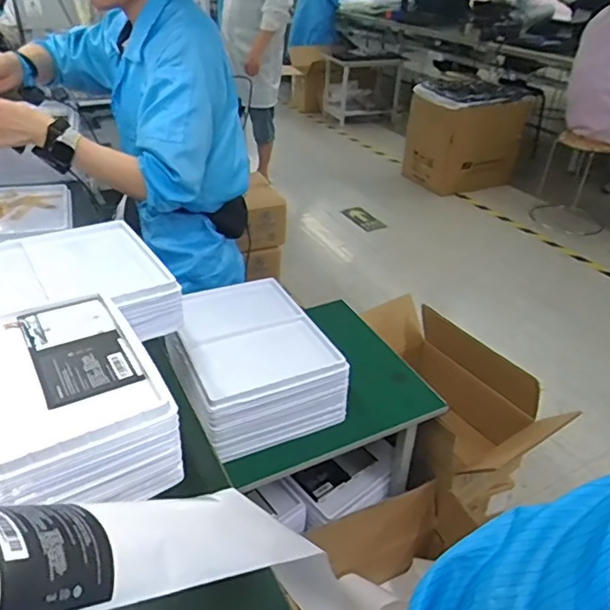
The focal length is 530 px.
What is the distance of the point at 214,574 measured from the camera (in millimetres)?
414

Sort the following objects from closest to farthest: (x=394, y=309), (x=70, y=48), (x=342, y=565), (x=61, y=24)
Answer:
(x=342, y=565) → (x=70, y=48) → (x=394, y=309) → (x=61, y=24)

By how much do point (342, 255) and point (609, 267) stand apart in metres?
1.23

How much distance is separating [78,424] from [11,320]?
8.07 inches

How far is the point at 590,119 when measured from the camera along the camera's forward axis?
2.39 metres

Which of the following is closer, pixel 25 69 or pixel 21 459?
pixel 21 459

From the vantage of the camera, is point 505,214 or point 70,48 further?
point 505,214

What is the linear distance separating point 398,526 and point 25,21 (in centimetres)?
178.8

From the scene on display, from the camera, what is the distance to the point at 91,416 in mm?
481

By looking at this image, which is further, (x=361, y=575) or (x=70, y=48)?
(x=70, y=48)

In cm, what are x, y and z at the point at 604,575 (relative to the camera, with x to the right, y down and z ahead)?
(13.6, 12.2, 24.1)

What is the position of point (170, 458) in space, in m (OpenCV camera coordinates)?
(-0.135, 0.154, 0.534)

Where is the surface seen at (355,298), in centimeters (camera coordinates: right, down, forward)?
(19.0, -2.4, 200.1)

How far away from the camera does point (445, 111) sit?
8.457 feet

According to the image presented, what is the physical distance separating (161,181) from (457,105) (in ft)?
6.82

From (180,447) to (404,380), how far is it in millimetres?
583

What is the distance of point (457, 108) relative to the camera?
2.60 meters

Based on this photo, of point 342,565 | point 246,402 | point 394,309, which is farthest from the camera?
point 394,309

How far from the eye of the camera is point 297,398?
2.851 feet

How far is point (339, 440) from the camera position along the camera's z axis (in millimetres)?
997

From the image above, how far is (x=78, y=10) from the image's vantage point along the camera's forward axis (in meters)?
1.57

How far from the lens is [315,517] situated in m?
1.02
